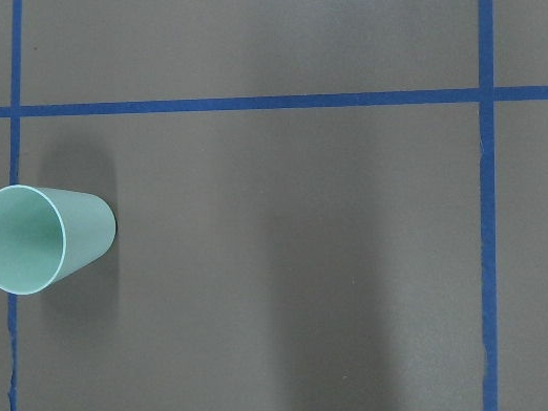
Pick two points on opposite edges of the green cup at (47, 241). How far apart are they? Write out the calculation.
Real size: about 7.4 cm
Edge pixels: (15, 184), (66, 275)
Size in the image = sqrt((66 - 15)^2 + (275 - 184)^2) = 104 px
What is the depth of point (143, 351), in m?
0.412
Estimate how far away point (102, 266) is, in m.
0.422
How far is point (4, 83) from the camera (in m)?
0.448
